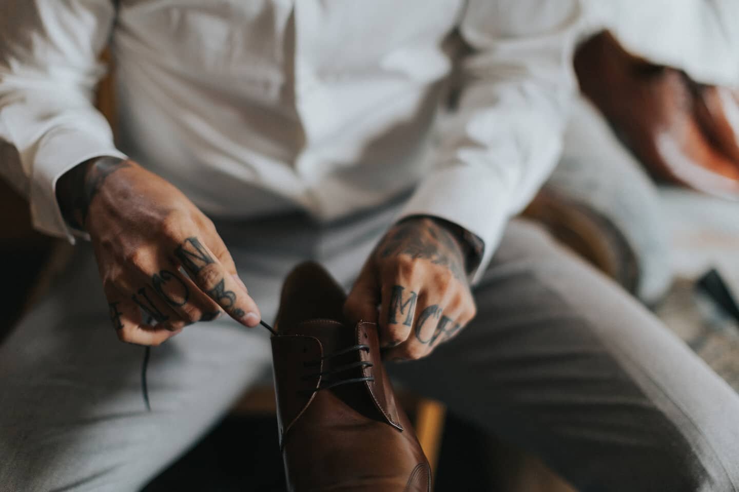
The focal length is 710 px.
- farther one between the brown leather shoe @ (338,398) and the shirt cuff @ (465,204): the shirt cuff
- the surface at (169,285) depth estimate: 24.1 inches
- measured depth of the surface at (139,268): 24.0 inches
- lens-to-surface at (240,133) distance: 32.2 inches
